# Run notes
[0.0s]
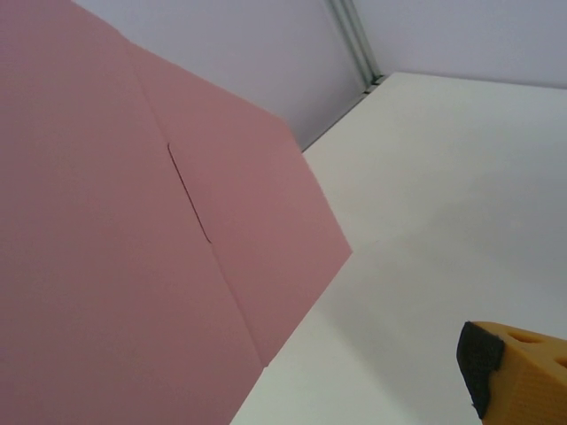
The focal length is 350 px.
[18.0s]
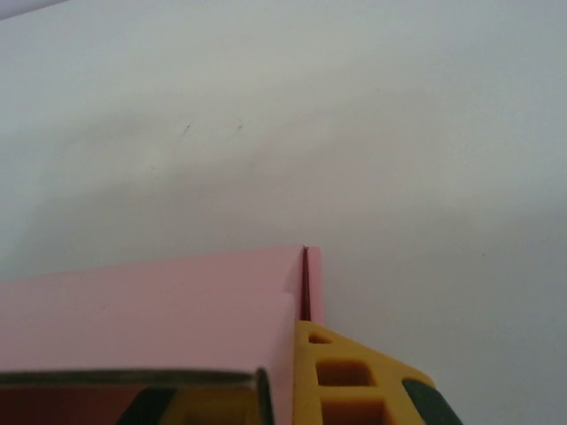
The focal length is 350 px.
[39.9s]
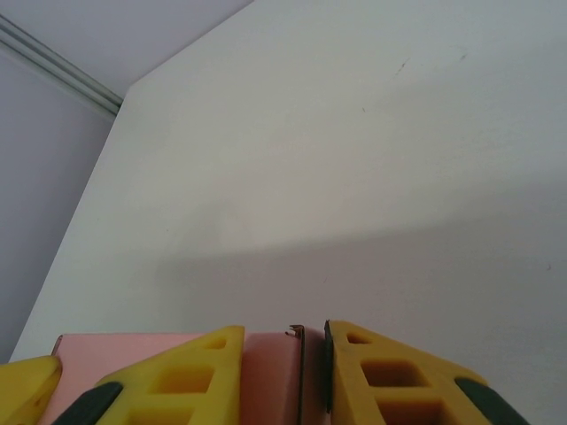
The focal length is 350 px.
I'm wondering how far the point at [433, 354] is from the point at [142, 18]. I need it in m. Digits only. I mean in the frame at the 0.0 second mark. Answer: 0.633
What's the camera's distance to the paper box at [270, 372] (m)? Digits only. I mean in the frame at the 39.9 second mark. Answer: 0.083
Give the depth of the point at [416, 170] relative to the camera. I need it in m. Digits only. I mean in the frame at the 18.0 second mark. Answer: 0.204
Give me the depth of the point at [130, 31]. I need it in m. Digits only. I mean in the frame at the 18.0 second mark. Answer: 0.321
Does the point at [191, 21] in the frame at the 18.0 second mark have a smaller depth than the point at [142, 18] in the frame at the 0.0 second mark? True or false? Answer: True
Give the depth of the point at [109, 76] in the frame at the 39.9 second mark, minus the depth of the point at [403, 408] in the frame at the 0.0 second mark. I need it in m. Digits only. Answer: 0.319
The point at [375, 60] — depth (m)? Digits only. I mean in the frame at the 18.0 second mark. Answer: 0.250
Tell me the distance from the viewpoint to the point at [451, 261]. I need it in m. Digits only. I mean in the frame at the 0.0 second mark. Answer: 0.386
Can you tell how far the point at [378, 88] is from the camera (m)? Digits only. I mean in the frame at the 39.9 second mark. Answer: 0.244
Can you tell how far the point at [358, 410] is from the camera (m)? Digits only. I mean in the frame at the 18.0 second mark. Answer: 0.060
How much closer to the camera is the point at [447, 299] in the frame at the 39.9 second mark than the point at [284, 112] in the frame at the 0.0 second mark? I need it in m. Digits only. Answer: 0.574
